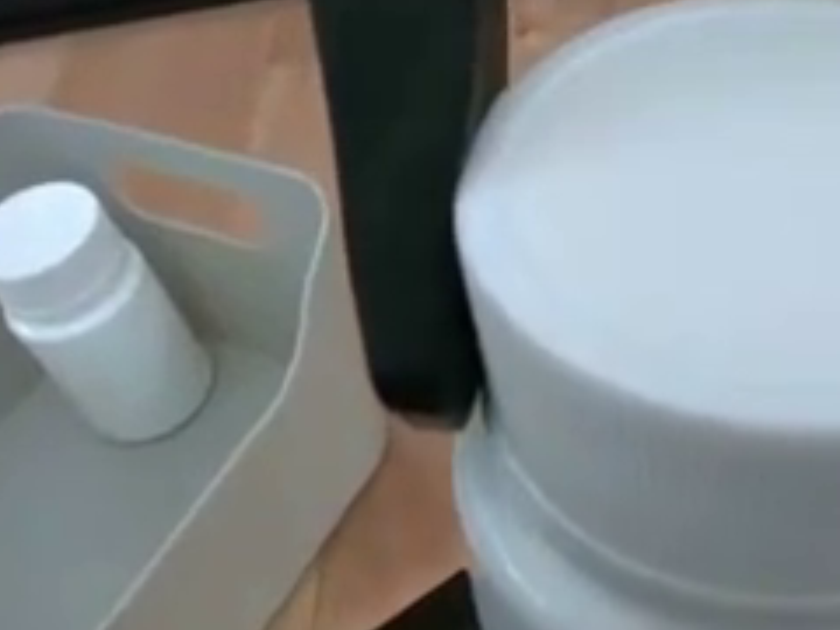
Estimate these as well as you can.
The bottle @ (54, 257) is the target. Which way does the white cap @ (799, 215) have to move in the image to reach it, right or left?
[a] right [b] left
[b] left
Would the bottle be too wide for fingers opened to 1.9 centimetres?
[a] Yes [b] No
[a] Yes
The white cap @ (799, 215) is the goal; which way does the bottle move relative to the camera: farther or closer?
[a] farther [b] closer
[b] closer
